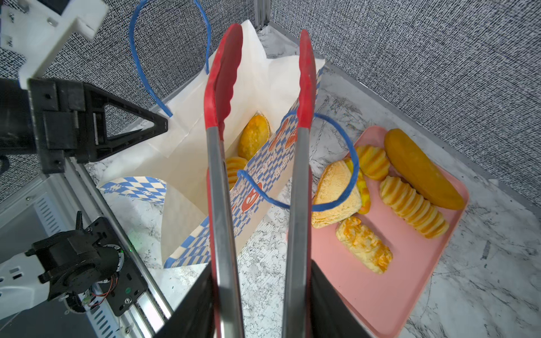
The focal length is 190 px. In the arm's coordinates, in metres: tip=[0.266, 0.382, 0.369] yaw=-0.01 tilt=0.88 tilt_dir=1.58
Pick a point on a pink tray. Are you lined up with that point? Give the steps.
Pink tray: at (366, 292)
Going straight down, the gripper lands at: (263, 256)
Gap right in the picture ≈ 0.211 m
Gap up in the picture ≈ -0.064 m
Picture right, in the arm's axes = (cos(yaw), sin(yaw)) = (cos(-0.01), sin(-0.01)) = (1.000, -0.010)
Picture up, in the arm's axes = (-sin(yaw), cos(yaw)) = (0.010, 1.000)
Move = gap right × picture right + gap up × picture up = 0.211 × (1.000, -0.010) + (-0.064) × (0.010, 1.000) = (0.210, -0.066) m
New position = tip + move = (0.266, 0.382) + (0.210, -0.066) = (0.476, 0.316) m
Distance to move = √(0.210² + (-0.066)²) = 0.220 m
Lined up (within 0.02 m)? 0.220 ≥ 0.02, so no
